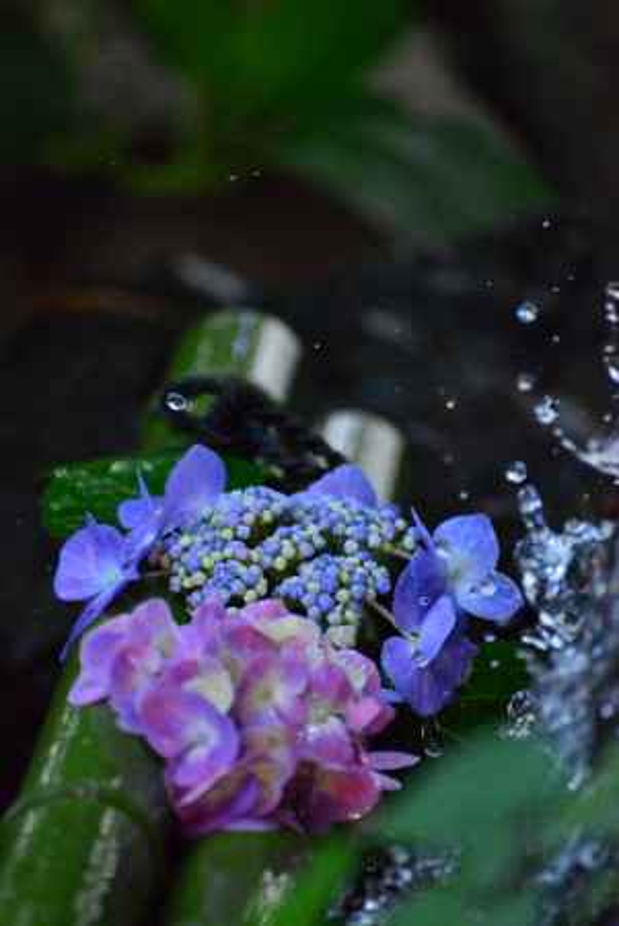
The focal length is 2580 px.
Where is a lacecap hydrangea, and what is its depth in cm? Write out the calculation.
Pixel: (303, 591)
Opposite edges: (81, 657), (521, 599)
Size in the image = sqrt((521 - 81)**2 + (657 - 599)**2) = 444 px
True size ~ 14.0 cm
Distance from the camera = focal length * true size / size in the image = 2580 * 14.0 / 444 = 81.4 cm
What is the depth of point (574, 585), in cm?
85.4
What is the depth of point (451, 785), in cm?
61.8
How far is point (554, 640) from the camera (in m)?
0.835
